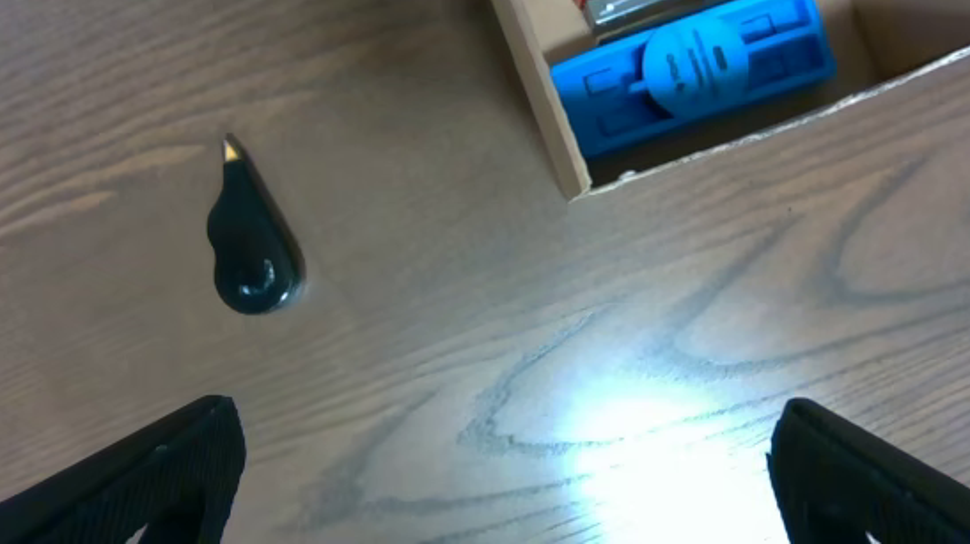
the black marker real width: 0.039 m
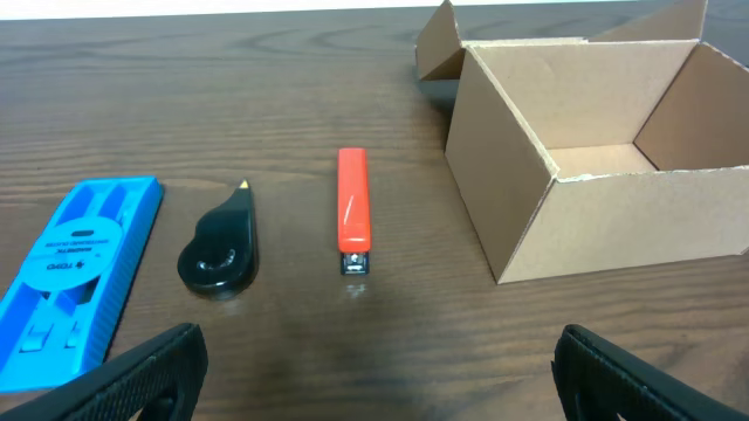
the black tape dispenser real width: 0.056 m
